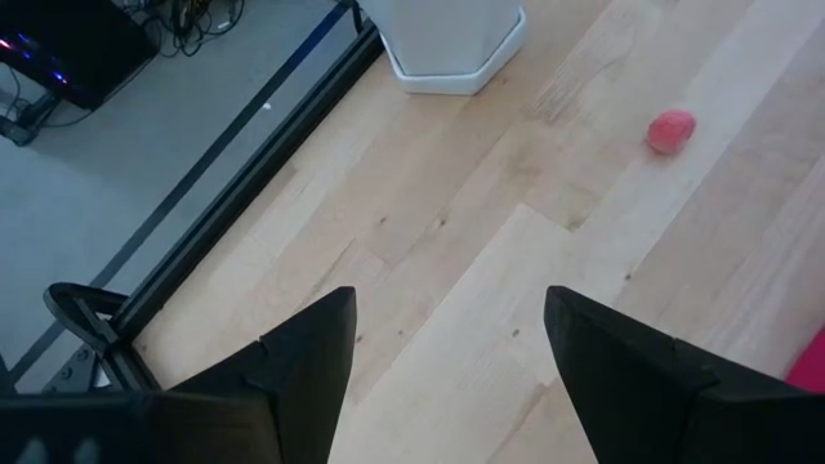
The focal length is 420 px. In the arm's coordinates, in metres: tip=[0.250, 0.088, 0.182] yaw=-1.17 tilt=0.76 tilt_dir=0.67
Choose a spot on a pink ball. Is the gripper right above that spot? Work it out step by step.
Pink ball: pixel (672, 128)
Going straight down, the gripper lands at: (502, 366)
Gap right in the image: about 0.130 m
Gap up in the image: about 0.153 m
Image right, in the arm's axes = (cos(yaw), sin(yaw)) = (cos(-1.17), sin(-1.17)) = (0.390, -0.921)
Image up, in the arm's axes = (-sin(yaw), cos(yaw)) = (0.921, 0.390)
Move = gap right * image right + gap up * image up = 0.130 * (0.390, -0.921) + 0.153 * (0.921, 0.390) = (0.192, -0.060) m
Target = tip + move = (0.250, 0.088) + (0.192, -0.060) = (0.442, 0.028) m
Distance to move = sqrt(0.192^2 + (-0.060)^2) = 0.201 m
Lined up (within 0.02 m)? 0.201 >= 0.02, so no
